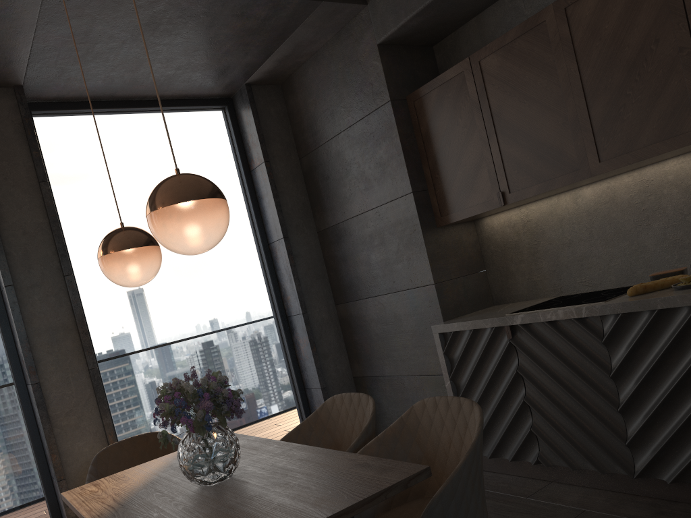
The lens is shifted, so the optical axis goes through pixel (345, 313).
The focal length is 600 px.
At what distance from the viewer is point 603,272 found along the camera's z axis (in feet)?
11.1

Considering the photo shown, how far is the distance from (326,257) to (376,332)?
2.52 ft

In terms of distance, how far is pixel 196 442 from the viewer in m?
1.98

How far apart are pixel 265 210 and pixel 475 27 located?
1994mm

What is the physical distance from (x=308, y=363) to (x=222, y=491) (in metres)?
2.77

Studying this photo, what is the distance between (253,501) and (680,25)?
8.25ft

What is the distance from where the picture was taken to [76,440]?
12.0 feet

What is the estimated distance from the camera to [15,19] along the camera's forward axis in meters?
2.97

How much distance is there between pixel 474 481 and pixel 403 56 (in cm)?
295

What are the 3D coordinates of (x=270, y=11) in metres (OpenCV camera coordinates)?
(-0.45, -1.79, 3.53)

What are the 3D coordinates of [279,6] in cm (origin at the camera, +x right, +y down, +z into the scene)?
(-39, -180, 349)

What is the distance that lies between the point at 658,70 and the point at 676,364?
1.28m

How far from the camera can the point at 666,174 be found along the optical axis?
2.98 meters

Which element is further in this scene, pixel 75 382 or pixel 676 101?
pixel 75 382

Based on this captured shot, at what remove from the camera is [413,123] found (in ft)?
12.6

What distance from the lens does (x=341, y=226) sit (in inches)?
177

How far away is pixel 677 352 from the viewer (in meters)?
2.57

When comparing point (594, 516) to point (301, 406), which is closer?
point (594, 516)

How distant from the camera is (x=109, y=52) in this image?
3.53m

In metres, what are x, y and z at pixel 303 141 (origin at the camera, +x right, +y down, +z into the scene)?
(-0.32, -1.34, 4.65)

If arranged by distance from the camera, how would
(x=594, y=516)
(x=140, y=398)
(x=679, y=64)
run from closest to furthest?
(x=679, y=64)
(x=594, y=516)
(x=140, y=398)

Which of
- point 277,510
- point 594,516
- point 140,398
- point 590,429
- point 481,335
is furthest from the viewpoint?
point 140,398

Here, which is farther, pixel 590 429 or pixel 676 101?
pixel 590 429
